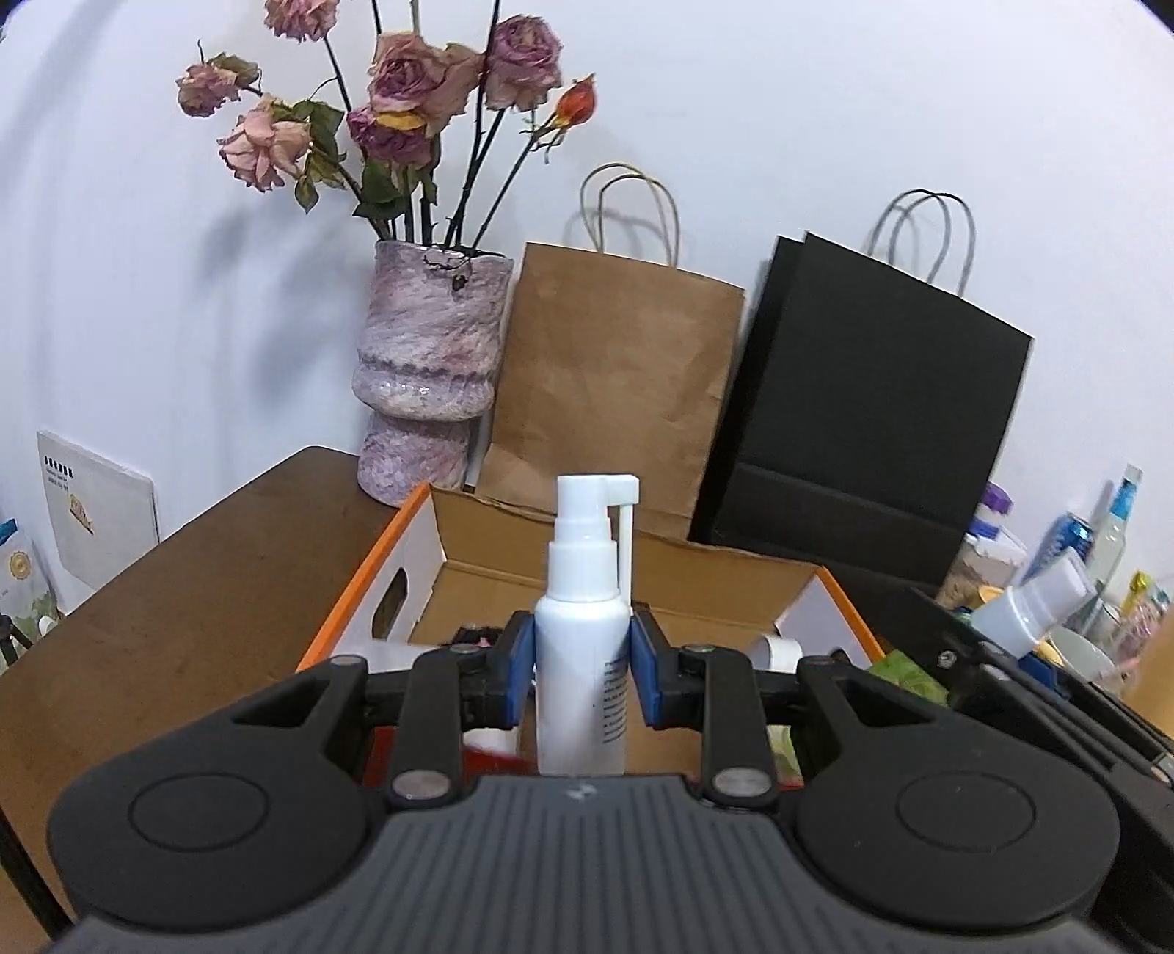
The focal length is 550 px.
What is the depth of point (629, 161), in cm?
46.4
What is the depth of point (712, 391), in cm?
48.3
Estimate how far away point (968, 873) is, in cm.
3.5
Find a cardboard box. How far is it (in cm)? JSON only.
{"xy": [454, 561], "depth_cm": 43.1}
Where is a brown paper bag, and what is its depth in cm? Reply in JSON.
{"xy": [617, 349], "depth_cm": 47.7}
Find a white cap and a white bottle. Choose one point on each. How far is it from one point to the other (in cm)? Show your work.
White cap: at (588, 568), depth ≈ 14.3 cm
White bottle: at (585, 610), depth ≈ 13.8 cm
Offset in the image plane ≈ 1.0 cm
Depth offset = 14.3 − 13.8 = 0.5 cm
Straight-line distance = √(offset in the image plane² + depth offset²) = √(1.0² + 0.5²) = 1.1 cm
